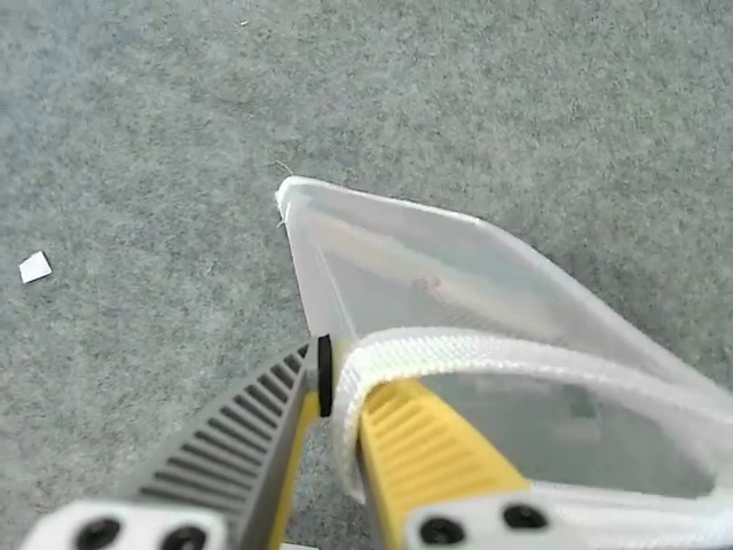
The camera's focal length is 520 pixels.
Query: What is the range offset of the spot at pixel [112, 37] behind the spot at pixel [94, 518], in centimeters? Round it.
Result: ~23 cm
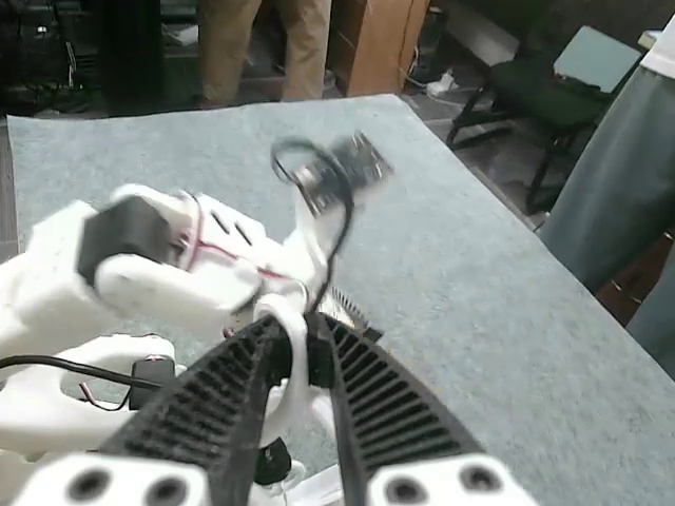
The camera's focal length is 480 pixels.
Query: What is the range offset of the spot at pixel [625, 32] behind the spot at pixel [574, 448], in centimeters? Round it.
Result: ~100 cm
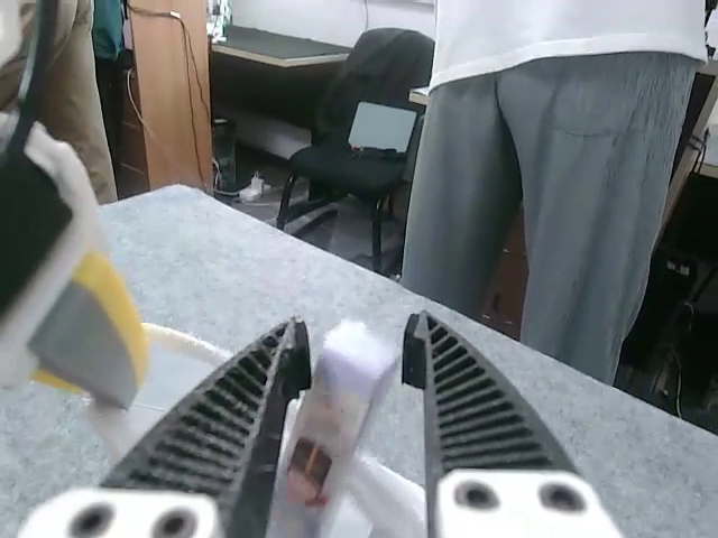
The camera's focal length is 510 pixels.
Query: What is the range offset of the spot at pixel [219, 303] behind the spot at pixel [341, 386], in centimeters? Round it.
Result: ~39 cm
